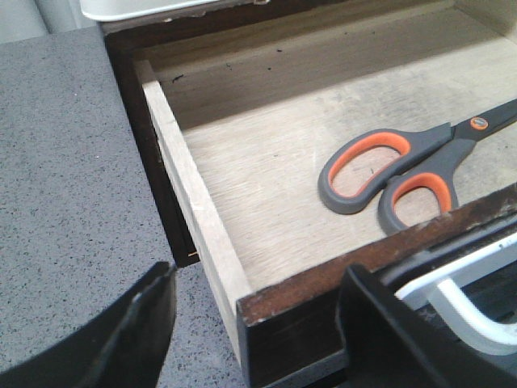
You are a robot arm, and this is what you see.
[request] Compared to the drawer at (x=255, y=90), does the scissors at (x=431, y=153) lie to the left or the right in this wrist-camera image?
[reply] Right.
[request] As seen in this image, should the gripper go up or down to move toward the drawer at (x=255, y=90)?
[reply] Up.
[request] quick one: in the image, would the scissors at (x=431, y=153) go down or up to get to the drawer at (x=255, y=90)?
[reply] Up.
